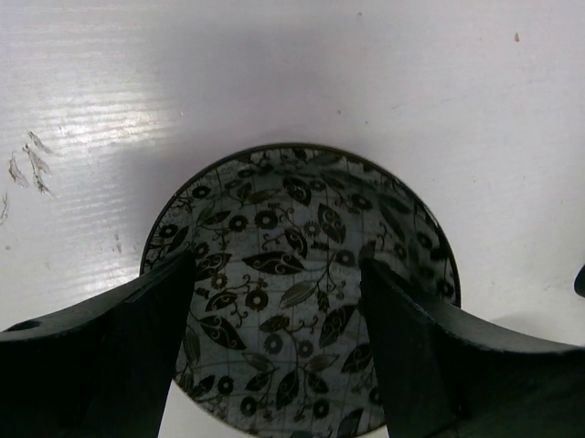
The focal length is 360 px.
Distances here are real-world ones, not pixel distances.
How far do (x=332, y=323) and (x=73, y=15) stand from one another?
0.541 ft

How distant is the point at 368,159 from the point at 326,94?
4.0 cm

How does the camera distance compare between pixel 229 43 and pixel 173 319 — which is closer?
pixel 173 319

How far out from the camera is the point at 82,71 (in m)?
0.140

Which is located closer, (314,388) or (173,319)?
(173,319)

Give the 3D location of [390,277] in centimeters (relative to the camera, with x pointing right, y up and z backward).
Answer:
(3.2, -1.8, -11.6)

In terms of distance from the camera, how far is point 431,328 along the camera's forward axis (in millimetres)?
76

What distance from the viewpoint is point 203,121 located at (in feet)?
0.518

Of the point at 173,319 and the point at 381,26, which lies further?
the point at 381,26

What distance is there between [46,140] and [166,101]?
51 mm

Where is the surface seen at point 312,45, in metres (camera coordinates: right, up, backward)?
(0.009, 0.079, -0.160)

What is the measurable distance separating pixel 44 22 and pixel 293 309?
0.154 metres

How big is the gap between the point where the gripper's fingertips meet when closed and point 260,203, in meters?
0.028

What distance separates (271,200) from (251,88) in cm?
5.0

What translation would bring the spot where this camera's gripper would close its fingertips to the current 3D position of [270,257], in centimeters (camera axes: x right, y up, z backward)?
(-0.4, 0.0, -2.0)

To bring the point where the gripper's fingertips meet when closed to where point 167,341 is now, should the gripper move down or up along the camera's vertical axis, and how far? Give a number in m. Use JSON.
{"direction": "down", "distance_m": 0.023}

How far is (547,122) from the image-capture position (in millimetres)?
207

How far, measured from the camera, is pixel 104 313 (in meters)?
0.083

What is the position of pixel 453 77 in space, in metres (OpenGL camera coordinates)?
(0.084, 0.074, -0.183)

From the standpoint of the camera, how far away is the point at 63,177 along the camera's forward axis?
15.0cm

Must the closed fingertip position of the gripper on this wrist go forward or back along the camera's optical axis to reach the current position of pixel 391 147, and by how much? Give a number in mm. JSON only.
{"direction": "forward", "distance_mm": 36}

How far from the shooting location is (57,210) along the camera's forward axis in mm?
153

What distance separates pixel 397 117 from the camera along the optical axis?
181 millimetres

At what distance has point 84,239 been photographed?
160 mm

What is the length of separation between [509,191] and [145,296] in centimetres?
21.1
